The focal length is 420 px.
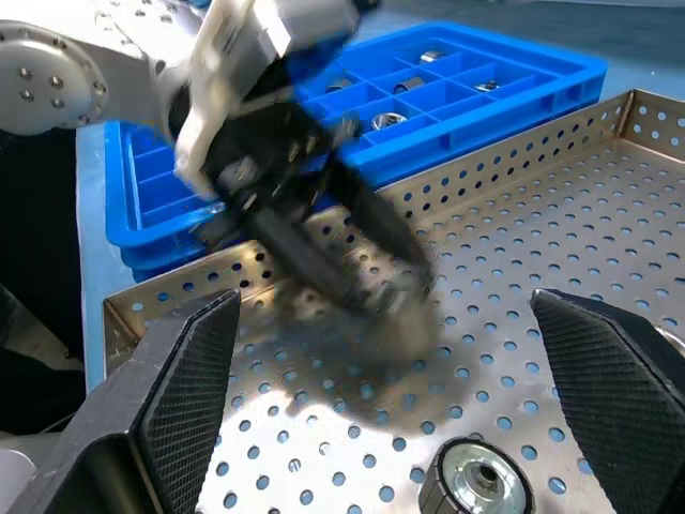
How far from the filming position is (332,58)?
163mm

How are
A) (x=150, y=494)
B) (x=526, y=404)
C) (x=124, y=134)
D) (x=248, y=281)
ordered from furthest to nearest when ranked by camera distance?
(x=124, y=134)
(x=248, y=281)
(x=526, y=404)
(x=150, y=494)

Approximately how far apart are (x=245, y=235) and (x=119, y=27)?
114mm

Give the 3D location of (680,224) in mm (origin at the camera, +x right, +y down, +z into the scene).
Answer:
(222, -22, 267)

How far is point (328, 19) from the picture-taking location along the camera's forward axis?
0.450ft

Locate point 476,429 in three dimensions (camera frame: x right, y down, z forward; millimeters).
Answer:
(63, 76, 185)

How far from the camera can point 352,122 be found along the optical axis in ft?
0.67

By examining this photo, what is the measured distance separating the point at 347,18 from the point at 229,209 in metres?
0.09

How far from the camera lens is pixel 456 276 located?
25.9 centimetres

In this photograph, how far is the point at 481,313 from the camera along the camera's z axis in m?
0.23

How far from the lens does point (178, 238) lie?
24.3 cm

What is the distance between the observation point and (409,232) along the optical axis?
0.674 ft

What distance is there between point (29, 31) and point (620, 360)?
0.24 metres

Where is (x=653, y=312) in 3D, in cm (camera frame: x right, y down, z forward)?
(16.7, 2.8, 21.7)

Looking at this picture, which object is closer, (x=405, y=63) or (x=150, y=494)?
(x=150, y=494)

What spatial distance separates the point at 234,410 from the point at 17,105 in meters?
0.18

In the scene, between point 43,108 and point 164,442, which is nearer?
point 164,442

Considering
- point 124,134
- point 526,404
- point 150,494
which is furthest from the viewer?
point 124,134

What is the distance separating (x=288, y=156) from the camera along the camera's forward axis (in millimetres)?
186

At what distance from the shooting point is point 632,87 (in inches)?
16.95

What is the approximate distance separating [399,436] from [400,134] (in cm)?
24.4

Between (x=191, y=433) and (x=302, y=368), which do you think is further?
(x=302, y=368)

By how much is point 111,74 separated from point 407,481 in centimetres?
22.8
